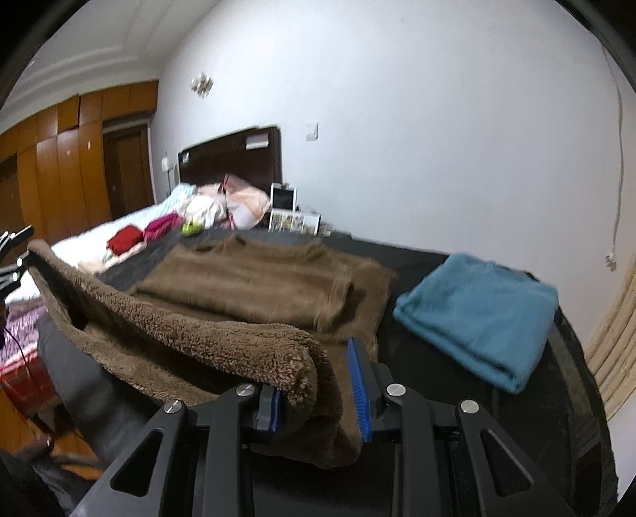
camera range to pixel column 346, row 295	35.1 cm
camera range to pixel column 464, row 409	6.3 cm
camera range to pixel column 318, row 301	34.3 cm
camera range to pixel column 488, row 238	83.0 cm
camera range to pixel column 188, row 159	202.4 cm
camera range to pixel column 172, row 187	242.3 cm
